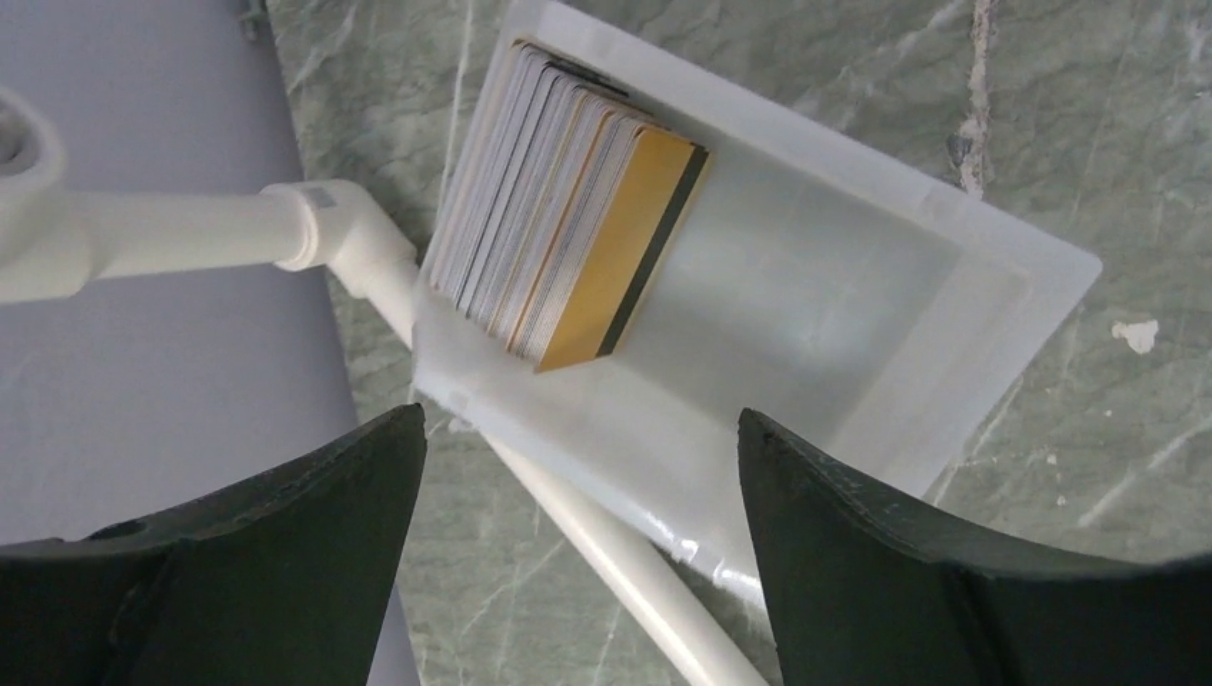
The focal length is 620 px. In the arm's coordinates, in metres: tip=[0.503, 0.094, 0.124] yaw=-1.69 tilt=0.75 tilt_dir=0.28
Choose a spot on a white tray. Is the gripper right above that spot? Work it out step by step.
White tray: pixel (856, 306)
Where the gripper would land: (680, 340)
Error right in the picture ≈ 0.064 m
Error up in the picture ≈ 0.018 m
Picture right, in the arm's axes = (cos(yaw), sin(yaw)) = (cos(-1.69), sin(-1.69)) = (-0.119, -0.993)
Picture up, in the arm's axes = (-sin(yaw), cos(yaw)) = (0.993, -0.119)
Move = error right × picture right + error up × picture up = 0.064 × (-0.119, -0.993) + 0.018 × (0.993, -0.119) = (0.010, -0.066) m
Goal = tip + move = (0.503, 0.094) + (0.010, -0.066) = (0.513, 0.028) m
Distance to move = √(0.010² + (-0.066)²) = 0.067 m
Lined up (within 0.02 m)? 0.067 ≥ 0.02, so no
